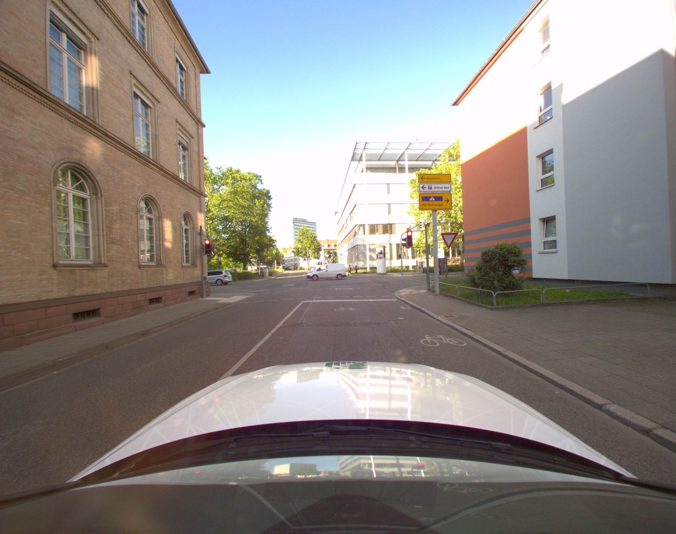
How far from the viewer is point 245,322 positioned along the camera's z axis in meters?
7.65

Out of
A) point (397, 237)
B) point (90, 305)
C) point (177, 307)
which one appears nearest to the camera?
point (90, 305)

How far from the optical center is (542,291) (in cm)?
862

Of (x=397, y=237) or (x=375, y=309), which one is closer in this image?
(x=375, y=309)

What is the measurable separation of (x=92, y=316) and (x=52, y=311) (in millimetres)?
1352

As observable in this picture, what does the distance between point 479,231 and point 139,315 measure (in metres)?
17.3

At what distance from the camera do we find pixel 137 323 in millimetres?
7671

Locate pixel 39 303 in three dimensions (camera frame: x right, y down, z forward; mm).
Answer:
(-7185, 896, 6001)

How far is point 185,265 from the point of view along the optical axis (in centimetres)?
1270

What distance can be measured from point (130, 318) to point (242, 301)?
4.87 m

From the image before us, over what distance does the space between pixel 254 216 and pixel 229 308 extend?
24251mm

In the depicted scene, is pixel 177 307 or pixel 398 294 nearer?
pixel 177 307

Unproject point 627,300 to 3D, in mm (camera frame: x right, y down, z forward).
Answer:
(8400, 1017, 7449)

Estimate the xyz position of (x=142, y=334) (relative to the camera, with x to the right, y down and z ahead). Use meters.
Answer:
(-5.20, 1.76, 6.55)

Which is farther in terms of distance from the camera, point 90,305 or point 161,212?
point 161,212

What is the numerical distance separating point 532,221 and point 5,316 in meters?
17.3

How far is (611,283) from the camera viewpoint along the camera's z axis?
8.78 meters

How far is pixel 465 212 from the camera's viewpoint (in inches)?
666

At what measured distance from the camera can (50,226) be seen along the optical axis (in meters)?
6.26

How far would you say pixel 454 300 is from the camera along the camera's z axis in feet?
31.7

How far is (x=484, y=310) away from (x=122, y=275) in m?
11.8

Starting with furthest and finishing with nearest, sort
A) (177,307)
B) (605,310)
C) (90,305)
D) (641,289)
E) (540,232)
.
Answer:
(540,232) → (177,307) → (641,289) → (90,305) → (605,310)

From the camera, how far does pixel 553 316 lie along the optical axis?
634 cm
